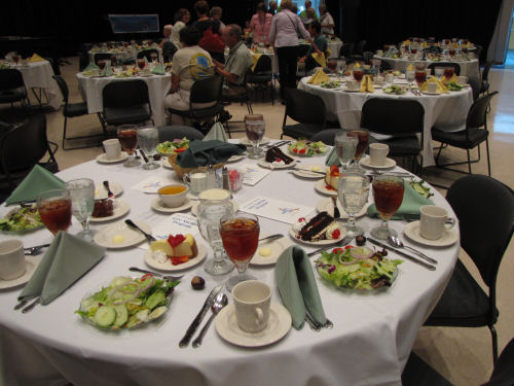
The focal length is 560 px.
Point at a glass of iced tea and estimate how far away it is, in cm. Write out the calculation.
Position in the image: (240, 243)
Edge pixels: (230, 290), (241, 212)
Size in the image = sqrt((241 - 230)^2 + (290 - 212)^2) = 79 px
True size ≈ 16.7 cm
Distance from the camera = focal length * true size / size in the image = 560 * 16.7 / 79 = 118.4 cm
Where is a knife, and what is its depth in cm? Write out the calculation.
Position in the image: (199, 316)
Edge pixels: (181, 347), (220, 284)
Size in the image = sqrt((220 - 181)^2 + (347 - 284)^2) = 74 px
True size ≈ 14.3 cm
Distance from the camera = focal length * true size / size in the image = 560 * 14.3 / 74 = 108.2 cm
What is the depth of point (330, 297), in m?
1.186
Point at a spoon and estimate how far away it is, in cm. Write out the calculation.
Position in the image: (215, 311)
Edge pixels: (194, 347), (224, 294)
Size in the image = sqrt((224 - 194)^2 + (347 - 294)^2) = 61 px
True size ≈ 12.7 cm
Distance from the camera = focal length * true size / size in the image = 560 * 12.7 / 61 = 116.6 cm
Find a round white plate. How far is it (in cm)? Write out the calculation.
Position in the image: (253, 338)
Edge pixels: (216, 328), (290, 325)
Size in the image = sqrt((290 - 216)^2 + (328 - 325)^2) = 74 px
True size ≈ 14.5 cm
Distance from the camera = focal length * true size / size in the image = 560 * 14.5 / 74 = 109.7 cm
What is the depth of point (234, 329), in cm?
109.5
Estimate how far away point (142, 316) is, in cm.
111.7
